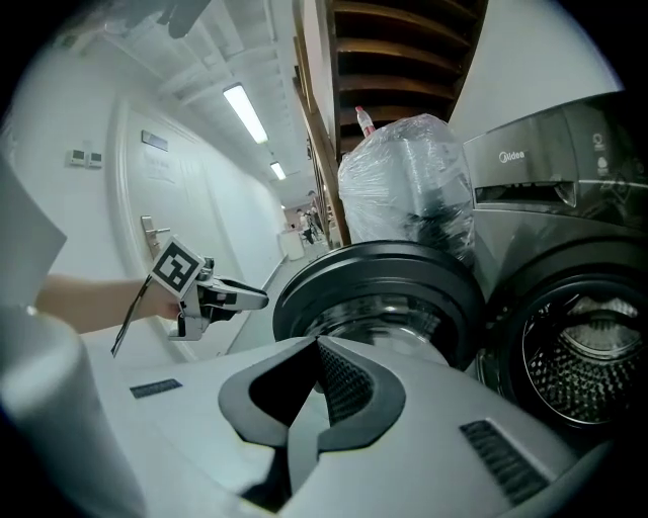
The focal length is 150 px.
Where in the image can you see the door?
(375,283)

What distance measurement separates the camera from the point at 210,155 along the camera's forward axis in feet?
4.496

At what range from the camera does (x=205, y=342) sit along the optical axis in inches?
32.74

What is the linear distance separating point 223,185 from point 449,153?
7.204 feet

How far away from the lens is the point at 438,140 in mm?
428

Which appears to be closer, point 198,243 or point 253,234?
point 198,243

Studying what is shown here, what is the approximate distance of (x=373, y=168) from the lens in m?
0.568

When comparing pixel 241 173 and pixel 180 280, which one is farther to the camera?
pixel 241 173

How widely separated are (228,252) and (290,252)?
2.315 meters

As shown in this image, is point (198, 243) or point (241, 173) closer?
point (198, 243)

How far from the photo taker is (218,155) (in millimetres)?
1564

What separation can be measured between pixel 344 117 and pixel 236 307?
1443 mm

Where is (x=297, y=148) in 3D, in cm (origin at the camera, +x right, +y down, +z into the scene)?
(-56.0, -252.6, 299.4)

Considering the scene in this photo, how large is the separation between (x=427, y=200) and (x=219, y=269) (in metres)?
1.582

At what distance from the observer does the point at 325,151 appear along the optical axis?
1.244m

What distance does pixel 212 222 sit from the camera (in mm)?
1304

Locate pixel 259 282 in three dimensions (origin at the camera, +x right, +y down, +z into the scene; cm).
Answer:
(-88.1, 32.7, 206.7)

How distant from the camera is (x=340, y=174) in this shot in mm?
855
